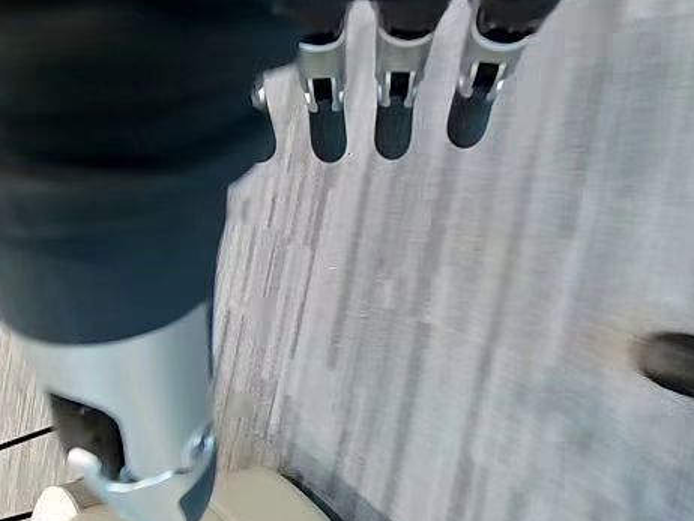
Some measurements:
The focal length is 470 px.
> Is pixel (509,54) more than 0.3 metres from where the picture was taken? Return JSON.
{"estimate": false}
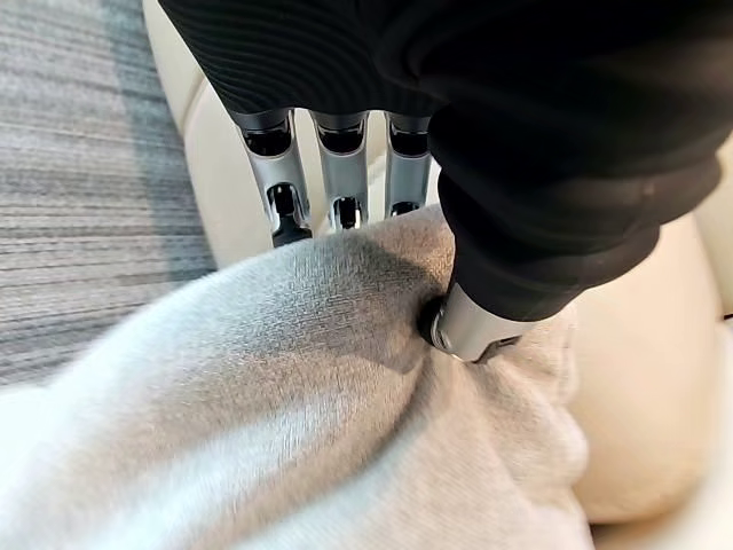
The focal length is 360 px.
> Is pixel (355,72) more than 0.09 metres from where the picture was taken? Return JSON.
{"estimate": false}
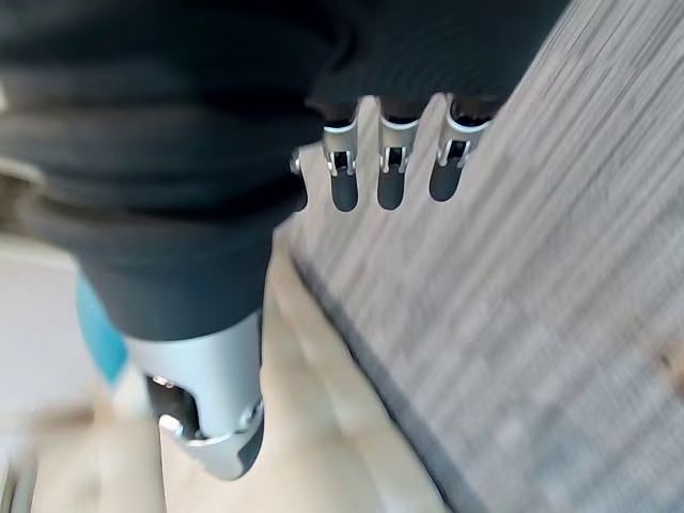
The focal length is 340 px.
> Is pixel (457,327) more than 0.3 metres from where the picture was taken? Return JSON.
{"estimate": true}
